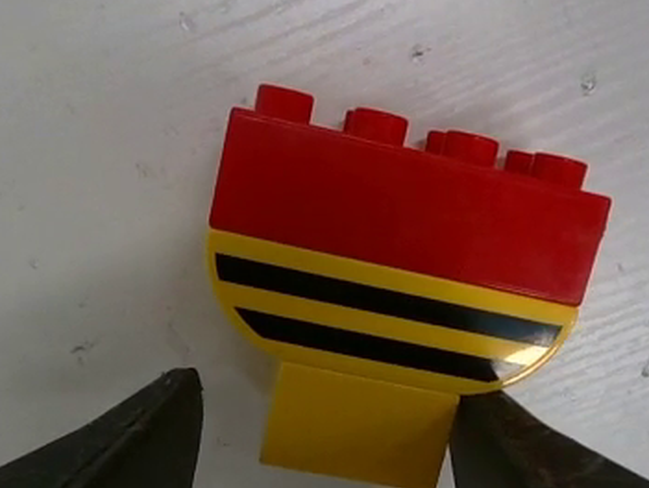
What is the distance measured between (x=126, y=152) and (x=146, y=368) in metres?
0.044

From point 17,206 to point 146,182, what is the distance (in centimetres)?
2.6

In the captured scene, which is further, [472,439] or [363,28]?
[363,28]

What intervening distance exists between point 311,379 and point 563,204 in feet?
0.173

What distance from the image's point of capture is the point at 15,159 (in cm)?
14.3

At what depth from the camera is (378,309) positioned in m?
0.123

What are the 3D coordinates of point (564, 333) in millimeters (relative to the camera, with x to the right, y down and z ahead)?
(42, 16, 123)

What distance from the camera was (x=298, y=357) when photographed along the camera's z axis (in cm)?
12.7

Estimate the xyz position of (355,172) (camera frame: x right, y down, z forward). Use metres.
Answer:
(0.005, -0.011, 0.119)

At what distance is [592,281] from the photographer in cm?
15.2

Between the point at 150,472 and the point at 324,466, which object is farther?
the point at 324,466

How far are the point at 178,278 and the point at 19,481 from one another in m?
0.065

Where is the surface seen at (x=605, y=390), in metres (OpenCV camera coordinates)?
(0.062, 0.033, 0.156)

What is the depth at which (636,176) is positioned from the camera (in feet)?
0.491

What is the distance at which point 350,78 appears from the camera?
0.144 metres

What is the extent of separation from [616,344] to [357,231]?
0.072 m

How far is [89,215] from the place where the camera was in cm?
14.5

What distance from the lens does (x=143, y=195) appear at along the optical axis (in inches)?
5.71

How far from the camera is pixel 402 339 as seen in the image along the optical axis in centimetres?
12.4

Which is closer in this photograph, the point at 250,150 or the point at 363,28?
the point at 250,150
